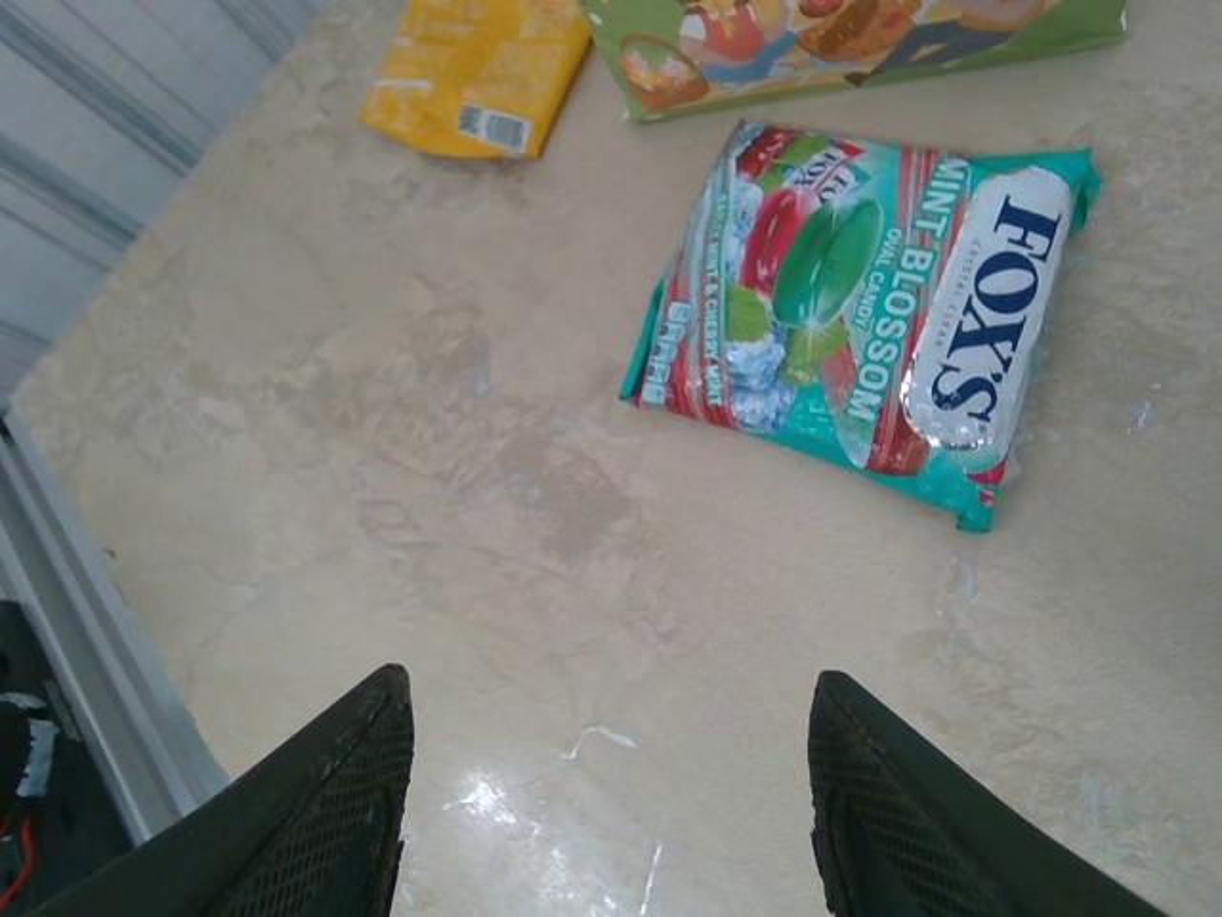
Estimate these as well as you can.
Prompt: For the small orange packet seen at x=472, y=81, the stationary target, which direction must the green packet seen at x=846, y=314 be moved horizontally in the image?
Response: left

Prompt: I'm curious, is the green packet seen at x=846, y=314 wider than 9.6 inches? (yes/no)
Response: no

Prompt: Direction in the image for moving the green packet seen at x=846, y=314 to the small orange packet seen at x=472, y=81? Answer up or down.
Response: up

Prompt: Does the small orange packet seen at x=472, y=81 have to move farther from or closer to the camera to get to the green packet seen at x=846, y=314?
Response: closer

